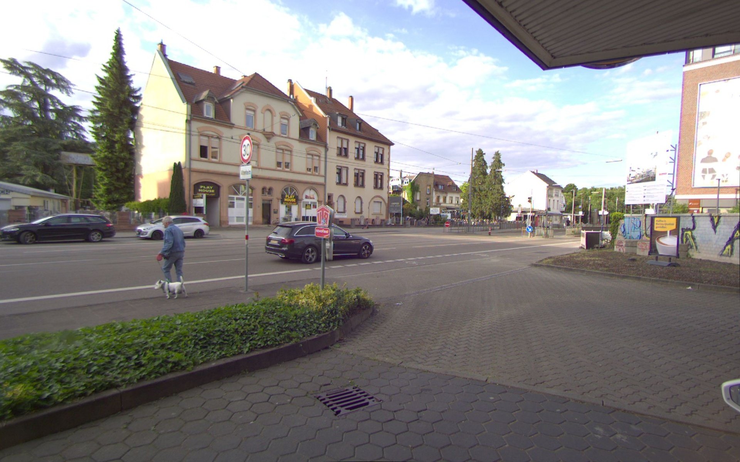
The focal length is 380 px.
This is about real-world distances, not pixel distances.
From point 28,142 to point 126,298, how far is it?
239 feet

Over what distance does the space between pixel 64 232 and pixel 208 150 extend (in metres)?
15.6

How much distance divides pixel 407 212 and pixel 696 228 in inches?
1968

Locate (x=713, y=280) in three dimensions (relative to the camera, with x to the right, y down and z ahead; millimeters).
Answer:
(7773, 1031, 8648)

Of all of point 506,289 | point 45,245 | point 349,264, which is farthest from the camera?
point 45,245

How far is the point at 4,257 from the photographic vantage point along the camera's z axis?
40.0ft

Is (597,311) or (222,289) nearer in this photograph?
(597,311)

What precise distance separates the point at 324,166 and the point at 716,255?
3629 centimetres

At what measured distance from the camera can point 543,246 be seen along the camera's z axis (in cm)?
2283

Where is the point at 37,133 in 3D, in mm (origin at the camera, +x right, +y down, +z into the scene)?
(-57825, -16568, 65464)

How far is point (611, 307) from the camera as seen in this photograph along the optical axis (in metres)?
6.93

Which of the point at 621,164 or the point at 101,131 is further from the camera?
the point at 101,131

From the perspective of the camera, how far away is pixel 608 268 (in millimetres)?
11038

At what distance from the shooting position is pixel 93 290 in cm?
829

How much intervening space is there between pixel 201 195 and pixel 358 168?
22495 mm

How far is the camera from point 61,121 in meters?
64.1

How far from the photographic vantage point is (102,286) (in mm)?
8659

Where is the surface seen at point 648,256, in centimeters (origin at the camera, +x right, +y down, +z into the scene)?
(1037, 80, 1426)

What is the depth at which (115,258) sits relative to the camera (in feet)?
41.8

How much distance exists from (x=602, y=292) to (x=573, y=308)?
82.4 inches

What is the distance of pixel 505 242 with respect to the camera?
83.5 ft

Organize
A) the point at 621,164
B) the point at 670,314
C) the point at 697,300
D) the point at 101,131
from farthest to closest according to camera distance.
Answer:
the point at 101,131
the point at 621,164
the point at 697,300
the point at 670,314

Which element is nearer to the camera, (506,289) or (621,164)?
(506,289)
